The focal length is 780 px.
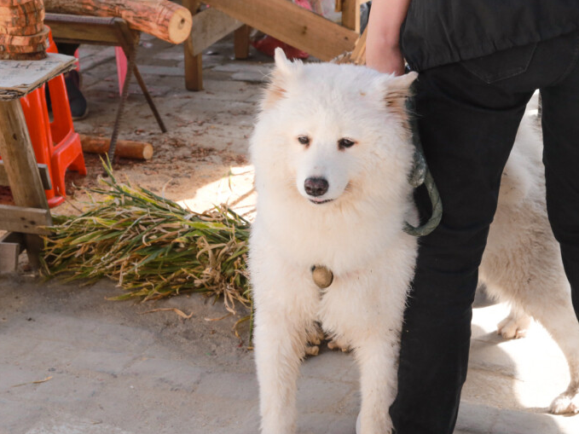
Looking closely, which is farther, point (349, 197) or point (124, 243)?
point (124, 243)

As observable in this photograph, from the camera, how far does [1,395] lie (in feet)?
8.61

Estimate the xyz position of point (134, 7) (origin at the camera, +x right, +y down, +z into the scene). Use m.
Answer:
(-0.87, -1.18, 4.40)

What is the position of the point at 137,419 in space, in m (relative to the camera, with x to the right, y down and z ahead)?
(-0.49, 0.65, 2.52)

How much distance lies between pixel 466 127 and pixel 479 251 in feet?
1.09

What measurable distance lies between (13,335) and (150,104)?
237cm

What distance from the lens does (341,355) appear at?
289cm

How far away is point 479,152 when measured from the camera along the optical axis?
5.94 feet

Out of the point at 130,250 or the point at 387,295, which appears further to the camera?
the point at 130,250

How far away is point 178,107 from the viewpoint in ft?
18.7

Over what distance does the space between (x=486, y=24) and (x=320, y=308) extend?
0.85 meters

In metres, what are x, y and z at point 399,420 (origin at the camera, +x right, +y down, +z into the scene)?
(0.29, 0.53, 2.06)

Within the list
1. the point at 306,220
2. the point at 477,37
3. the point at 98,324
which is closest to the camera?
the point at 477,37

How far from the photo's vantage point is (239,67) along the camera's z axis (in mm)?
6616

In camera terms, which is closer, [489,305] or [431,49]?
[431,49]

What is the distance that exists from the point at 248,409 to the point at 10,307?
1.26 meters

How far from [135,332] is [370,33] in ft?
5.35

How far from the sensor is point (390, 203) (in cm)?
196

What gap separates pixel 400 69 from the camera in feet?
6.70

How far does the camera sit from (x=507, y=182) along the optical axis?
2.25 meters

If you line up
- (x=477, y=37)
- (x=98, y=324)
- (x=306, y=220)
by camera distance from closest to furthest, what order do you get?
1. (x=477, y=37)
2. (x=306, y=220)
3. (x=98, y=324)

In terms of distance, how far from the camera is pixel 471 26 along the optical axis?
1.68 m

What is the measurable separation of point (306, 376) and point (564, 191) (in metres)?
1.20
